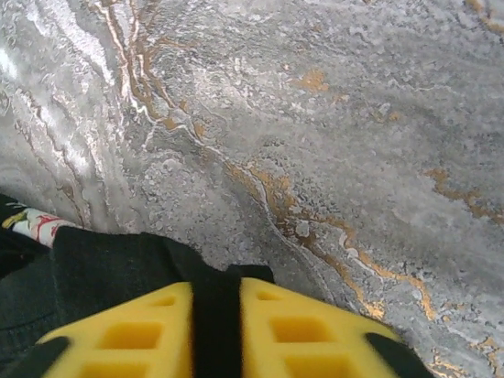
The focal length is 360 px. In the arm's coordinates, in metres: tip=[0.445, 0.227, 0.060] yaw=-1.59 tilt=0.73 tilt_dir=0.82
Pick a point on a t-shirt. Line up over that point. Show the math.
T-shirt: pixel (102, 262)
Going straight down, the gripper lands at: (216, 296)
Error right in the image ≈ -0.038 m
Error up in the image ≈ 0.005 m
Image right, in the arm's axes = (cos(yaw), sin(yaw)) = (cos(-1.59), sin(-1.59)) = (-0.019, -1.000)
Image up, in the arm's axes = (-sin(yaw), cos(yaw)) = (1.000, -0.019)
Move = error right · image right + error up · image up = -0.038 · (-0.019, -1.000) + 0.005 · (1.000, -0.019) = (0.006, 0.038) m
New position = tip + move = (0.445, 0.227) + (0.006, 0.038) = (0.451, 0.265) m
Distance to move = √(0.006² + 0.038²) = 0.038 m
Lined up to begin with (within 0.02 m)? 0.038 ≥ 0.02, so no
